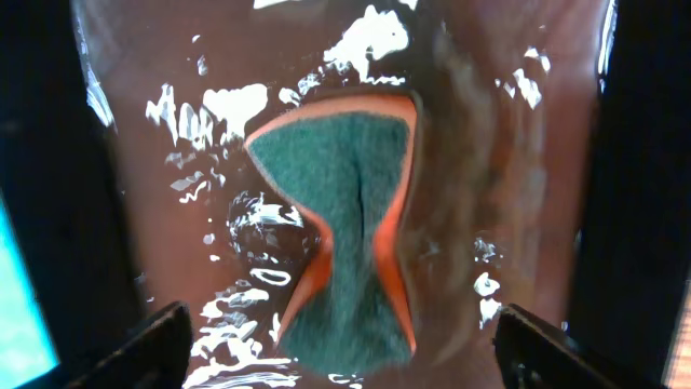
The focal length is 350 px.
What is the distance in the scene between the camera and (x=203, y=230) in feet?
0.44

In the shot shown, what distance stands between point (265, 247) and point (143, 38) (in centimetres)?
8.4

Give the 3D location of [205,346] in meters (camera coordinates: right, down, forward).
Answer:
(-0.059, 0.066, 0.149)

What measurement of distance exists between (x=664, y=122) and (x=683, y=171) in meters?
0.01

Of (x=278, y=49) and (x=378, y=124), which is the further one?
(x=278, y=49)

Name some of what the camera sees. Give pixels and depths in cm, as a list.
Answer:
- green-and-orange sponge (346, 238): 10.0 cm

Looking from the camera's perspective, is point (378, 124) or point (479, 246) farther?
point (479, 246)

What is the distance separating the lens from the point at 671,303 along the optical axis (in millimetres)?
100

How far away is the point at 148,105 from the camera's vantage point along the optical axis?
0.12m

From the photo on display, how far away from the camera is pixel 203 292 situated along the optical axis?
0.468ft

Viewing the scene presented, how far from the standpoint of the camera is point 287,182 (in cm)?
9.7

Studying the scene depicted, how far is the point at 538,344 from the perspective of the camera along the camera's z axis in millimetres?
75

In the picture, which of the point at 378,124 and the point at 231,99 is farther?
the point at 231,99

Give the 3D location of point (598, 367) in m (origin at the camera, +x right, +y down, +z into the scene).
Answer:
(0.045, 0.031, 0.061)

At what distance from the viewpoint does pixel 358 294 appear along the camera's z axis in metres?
0.11

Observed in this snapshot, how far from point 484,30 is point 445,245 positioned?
0.07m

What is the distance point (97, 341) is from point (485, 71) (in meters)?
0.16

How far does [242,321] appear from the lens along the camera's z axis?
0.476ft
